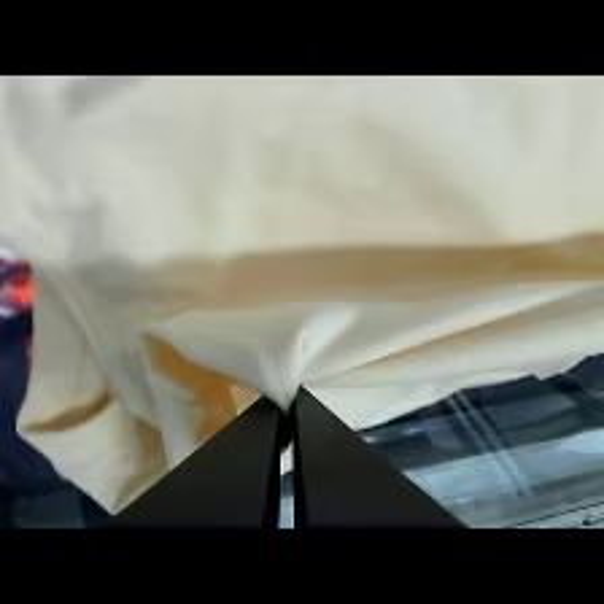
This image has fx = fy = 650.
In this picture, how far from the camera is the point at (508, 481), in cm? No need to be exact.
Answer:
Depth: 44 cm.
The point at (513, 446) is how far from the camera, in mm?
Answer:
The camera is 419 mm from the point at (513, 446).
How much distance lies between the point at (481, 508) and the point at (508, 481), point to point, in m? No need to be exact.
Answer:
Best guess: 0.03 m.
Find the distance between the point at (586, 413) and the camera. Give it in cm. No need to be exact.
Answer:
The point at (586, 413) sits about 43 cm away.
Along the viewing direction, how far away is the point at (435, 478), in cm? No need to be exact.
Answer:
Roughly 41 cm.
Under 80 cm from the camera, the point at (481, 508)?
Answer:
Yes.
